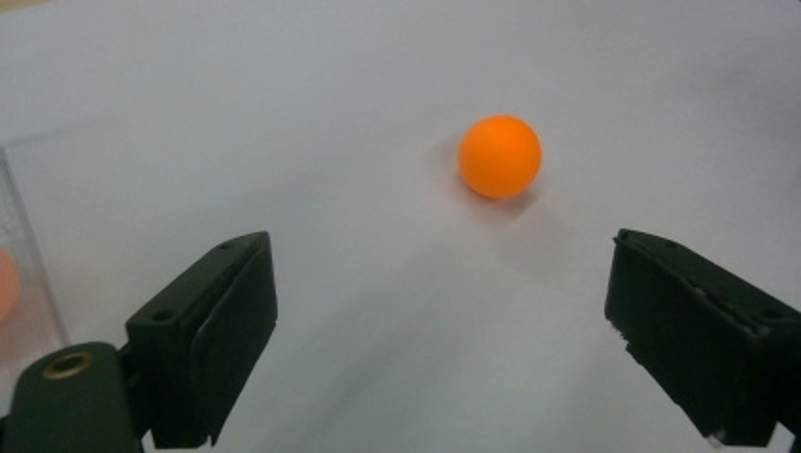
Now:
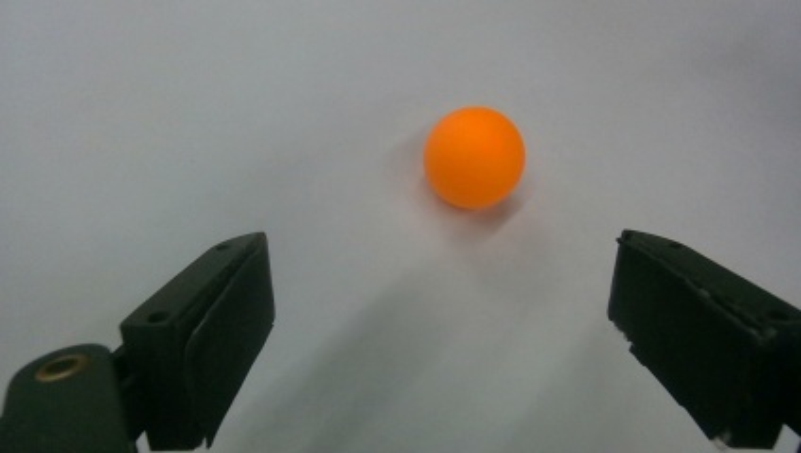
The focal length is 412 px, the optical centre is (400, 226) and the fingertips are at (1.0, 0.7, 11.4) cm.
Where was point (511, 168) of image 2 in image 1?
[530, 164]
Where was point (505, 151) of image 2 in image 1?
[525, 152]
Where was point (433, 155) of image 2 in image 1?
[466, 154]
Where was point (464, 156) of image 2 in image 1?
[493, 154]
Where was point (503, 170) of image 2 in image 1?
[524, 166]
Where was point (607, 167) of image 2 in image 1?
[612, 169]
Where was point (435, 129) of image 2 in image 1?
[468, 133]
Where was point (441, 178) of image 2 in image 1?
[473, 172]
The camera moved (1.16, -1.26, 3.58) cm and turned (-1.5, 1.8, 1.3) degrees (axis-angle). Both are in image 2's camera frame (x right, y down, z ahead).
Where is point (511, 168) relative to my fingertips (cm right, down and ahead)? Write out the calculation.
In image 1: (530, 164)
Lens distortion: small
With the camera's turn undone = (530, 164) rotated by (1.5, -1.8, -1.3) degrees = (515, 151)
Parallax in y = 151 − 168 = -17 px
Pixels from centre = 151 − 226 = -75 px
Depth = (focal length × move down − pixels from centre × move ahead) ÷ parallax = (412 × (-1.26) − (-75) × 3.58) ÷ (-17) = (-519.12 − (-268.5)) ÷ (-17) = -250.62 ÷ (-17) = 14.7 cm
Right of the camera = (x − centre x) × depth ÷ focal length = (511 − 400) × 14.7 ÷ 412 = 4.0 cm
Down from the camera = (y − centre y) × depth ÷ focal length = (168 − 226) × 14.7 ÷ 412 = -2.1 cm
From the fingertips = (right, down, depth) − fingertips = (4.0, -2.1, 14.7) − (1.0, 0.7, 11.4) = (3.0, -2.8, 3.3) cm
Between the fingers? no
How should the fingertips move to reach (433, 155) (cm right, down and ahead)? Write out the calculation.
In image 1: (466, 154)
Lens distortion: small
With the camera's turn undone = (466, 154) rotated by (1.5, -1.8, -1.3) degrees = (451, 142)
Parallax in x = 451 − 433 = 18 px
Pixels from centre = 451 − 400 = 51 px
Depth = (focal length × move right − pixels from centre × move ahead) ÷ parallax = (412 × 1.16 − 51 × 3.58) ÷ 18 = (477.92 − 182.58) ÷ 18 = 295.34 ÷ 18 = 16.4 cm
Right of the camera = (x − centre x) × depth ÷ focal length = (433 − 400) × 16.4 ÷ 412 = 1.3 cm
Down from the camera = (y − centre y) × depth ÷ focal length = (155 − 226) × 16.4 ÷ 412 = -2.8 cm
From the fingertips = (right, down, depth) − fingertips = (1.3, -2.8, 16.4) − (1.0, 0.7, 11.4) = (0.3, -3.5, 5.0) cm
Between the fingers? no
